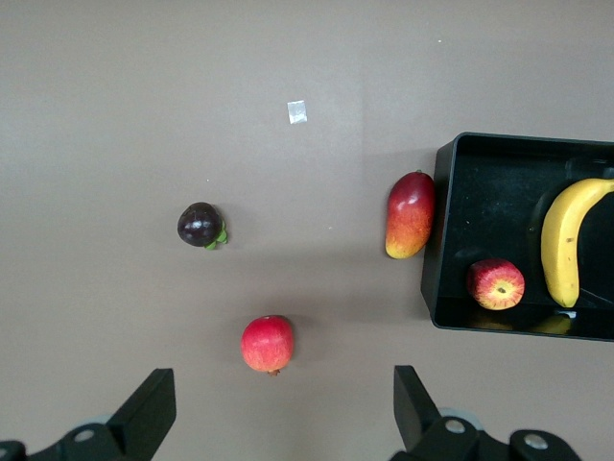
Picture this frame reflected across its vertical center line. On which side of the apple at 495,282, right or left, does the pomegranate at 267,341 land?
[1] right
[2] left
[1]
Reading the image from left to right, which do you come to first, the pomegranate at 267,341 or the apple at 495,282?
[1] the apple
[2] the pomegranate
[2]
